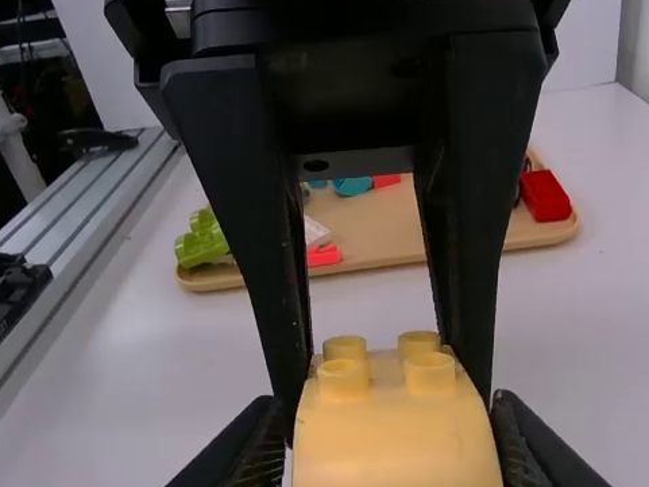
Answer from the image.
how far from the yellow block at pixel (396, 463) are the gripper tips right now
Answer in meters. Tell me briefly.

The separation between the fingertips and the yellow block at pixel (396, 463) measures 0.015 meters.

